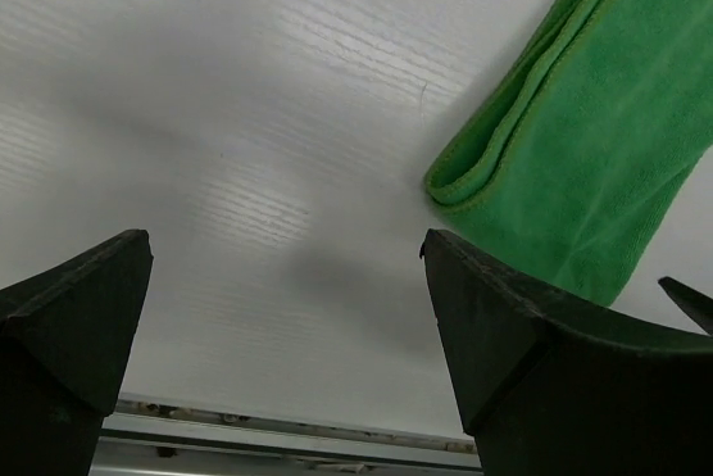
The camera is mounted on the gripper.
sideways alignment to the green towel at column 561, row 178 - Right by 14.2 centimeters.
